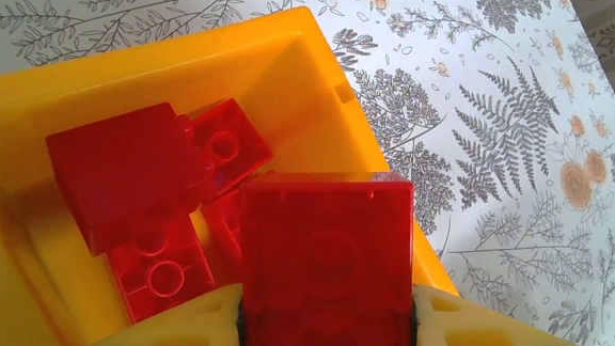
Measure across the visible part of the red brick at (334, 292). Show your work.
Physical size ~ 3.2 cm
Endpoints: (243, 292), (411, 292)
Size in pixels = 411 - 243 = 168 px
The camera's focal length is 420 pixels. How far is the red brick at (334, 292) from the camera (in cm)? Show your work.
Distance from the camera = focal length * physical size / size in pixels = 420 * 3.2 / 168 = 8.0 cm
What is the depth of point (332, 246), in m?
0.078
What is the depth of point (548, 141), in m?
0.338
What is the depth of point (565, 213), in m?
0.326
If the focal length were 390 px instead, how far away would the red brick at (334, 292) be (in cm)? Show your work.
Distance from the camera = focal length * physical size / size in pixels = 390 * 3.2 / 168 = 7.4 cm
